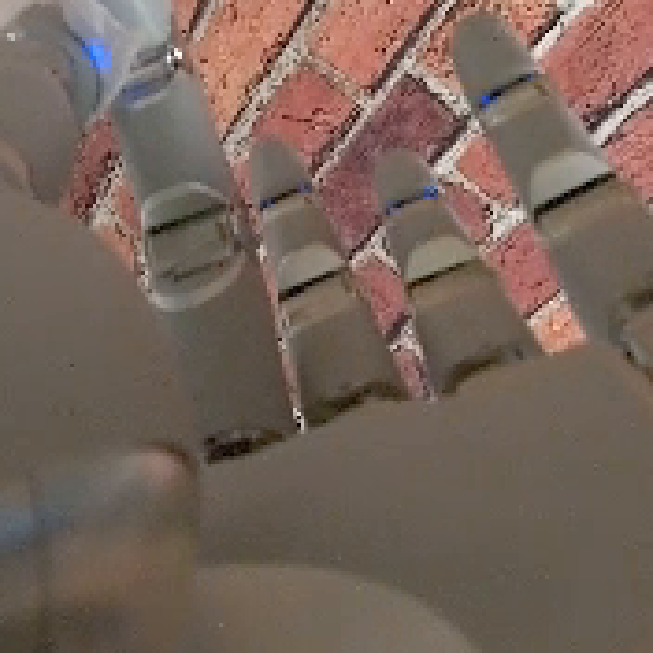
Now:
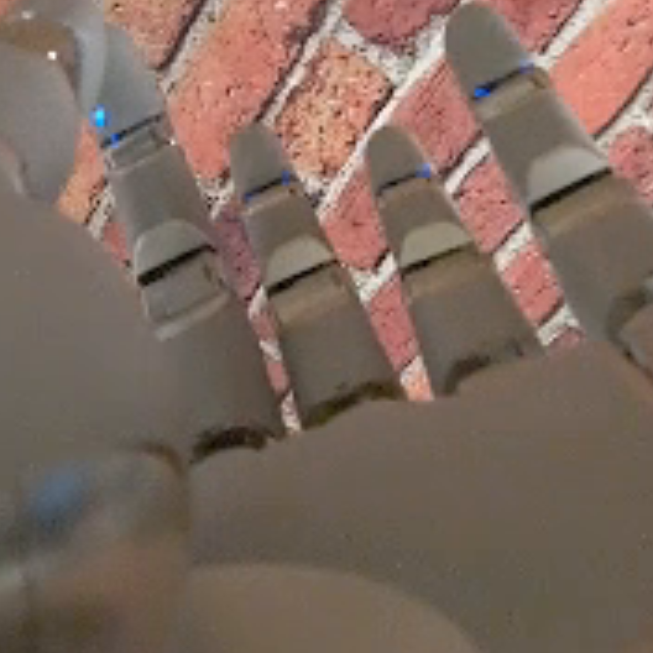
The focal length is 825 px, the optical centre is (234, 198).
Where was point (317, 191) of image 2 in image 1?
[465, 113]
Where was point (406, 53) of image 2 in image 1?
out of view
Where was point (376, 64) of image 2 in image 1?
out of view
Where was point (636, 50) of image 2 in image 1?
out of view
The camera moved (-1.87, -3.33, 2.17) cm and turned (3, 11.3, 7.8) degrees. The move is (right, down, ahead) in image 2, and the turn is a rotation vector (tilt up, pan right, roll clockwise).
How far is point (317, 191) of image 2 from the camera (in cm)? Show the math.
In image 1: (465, 113)
Lens distortion: small, but non-square pixels can throw off triangulation
Depth by eye ≈ 59.4 cm
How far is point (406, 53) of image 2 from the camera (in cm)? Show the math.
In image 1: out of view, so can't triangulate
Depth by eye ≈ 53.7 cm
